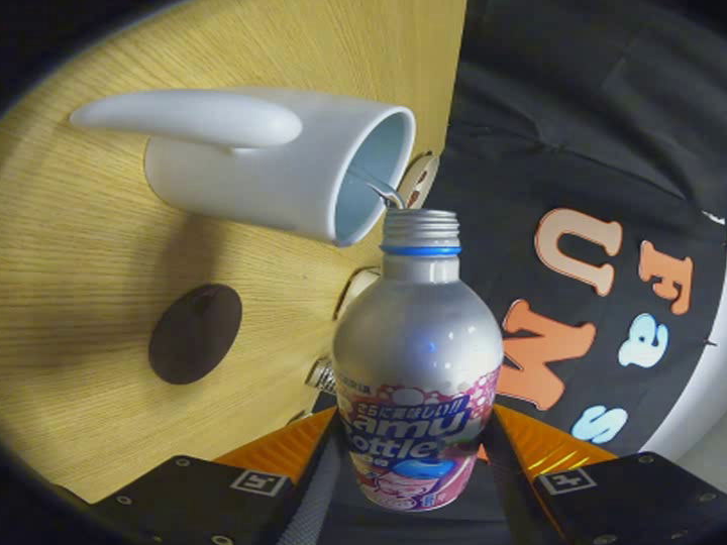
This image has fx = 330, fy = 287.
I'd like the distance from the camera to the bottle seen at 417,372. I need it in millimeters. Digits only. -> 97
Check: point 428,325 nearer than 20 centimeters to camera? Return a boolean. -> True
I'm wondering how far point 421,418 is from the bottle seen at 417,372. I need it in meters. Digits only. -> 0.022
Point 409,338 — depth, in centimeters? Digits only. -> 9.9
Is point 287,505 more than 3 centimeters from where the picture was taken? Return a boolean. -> True
